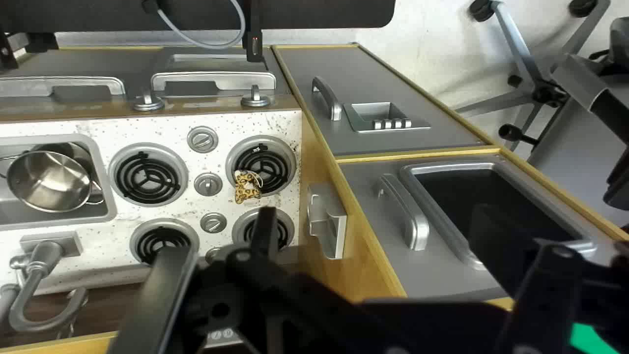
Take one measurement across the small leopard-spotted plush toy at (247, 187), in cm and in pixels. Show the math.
Actual size ≈ 5.7 cm
Edge pixels: (247, 170), (248, 198)
Apparent size = √((248 - 247)² + (198 - 170)²) = 28 px
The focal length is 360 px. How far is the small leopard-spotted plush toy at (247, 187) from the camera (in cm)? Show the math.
Depth = focal length · actual size / apparent size = 360 · 5.7 / 28 = 73.3 cm
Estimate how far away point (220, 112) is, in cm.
62.4
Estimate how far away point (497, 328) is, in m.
0.09
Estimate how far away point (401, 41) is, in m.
1.17
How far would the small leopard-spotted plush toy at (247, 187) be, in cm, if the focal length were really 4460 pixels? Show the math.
Depth = focal length · actual size / apparent size = 4460 · 5.7 / 28 = 907.9 cm
